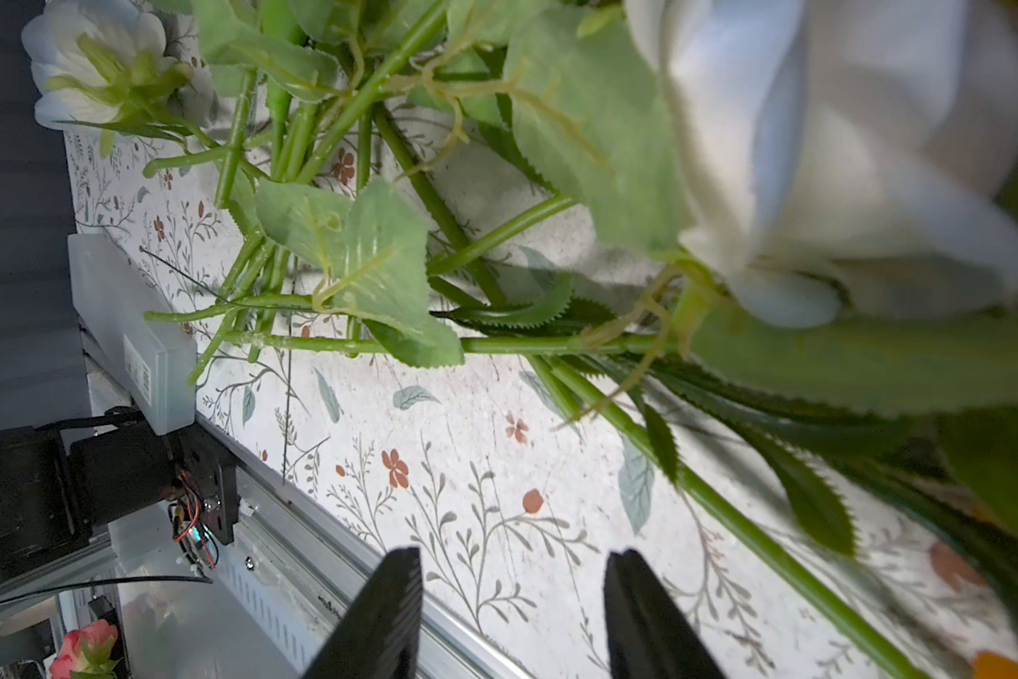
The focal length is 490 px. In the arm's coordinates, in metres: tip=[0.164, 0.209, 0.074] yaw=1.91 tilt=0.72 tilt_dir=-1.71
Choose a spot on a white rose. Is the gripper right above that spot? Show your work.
White rose: at (821, 30)
Where the gripper would land: (641, 461)
Offset right in the image ≈ 0.043 m
Offset up in the image ≈ 0.086 m
Image right, in the arm's axes = (cos(yaw), sin(yaw)) = (cos(1.91), sin(1.91)) = (-0.333, 0.943)
Image up, in the arm's axes = (-sin(yaw), cos(yaw)) = (-0.943, -0.333)
Move = offset right · image right + offset up · image up = 0.043 · (-0.333, 0.943) + 0.086 · (-0.943, -0.333) = (-0.095, 0.012) m
Goal = tip + move = (0.164, 0.209) + (-0.095, 0.012) = (0.069, 0.221) m
Distance to move = √((-0.095)² + 0.012²) = 0.096 m
Lined up (within 0.02 m)? 0.096 ≥ 0.02, so no
